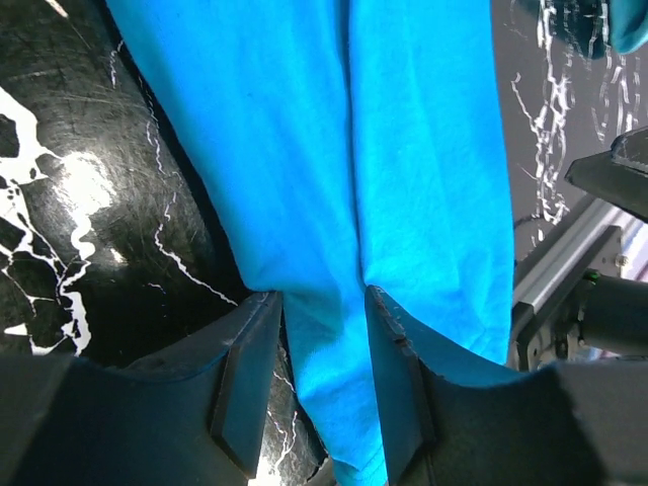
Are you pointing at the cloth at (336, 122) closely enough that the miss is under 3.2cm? no
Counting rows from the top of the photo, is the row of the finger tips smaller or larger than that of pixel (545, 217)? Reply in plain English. The row number is larger for the finger tips.
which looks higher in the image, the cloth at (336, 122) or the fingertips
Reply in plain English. The cloth at (336, 122) is higher in the image.
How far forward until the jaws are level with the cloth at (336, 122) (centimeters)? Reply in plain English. About 5.1cm along the axis.
